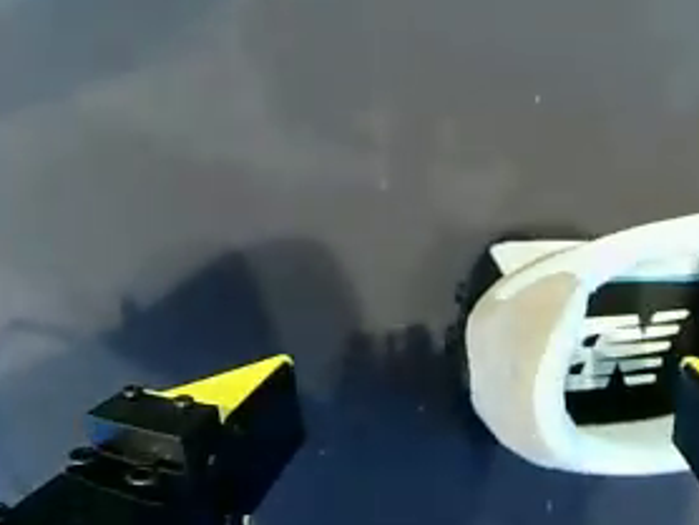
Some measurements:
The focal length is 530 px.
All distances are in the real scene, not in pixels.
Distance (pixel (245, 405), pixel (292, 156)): 7.2 in
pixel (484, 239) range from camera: 9.5 in
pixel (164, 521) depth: 2.7 in
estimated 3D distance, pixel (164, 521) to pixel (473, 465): 7.8 in
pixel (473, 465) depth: 9.4 in
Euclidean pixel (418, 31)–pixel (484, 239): 4.4 in
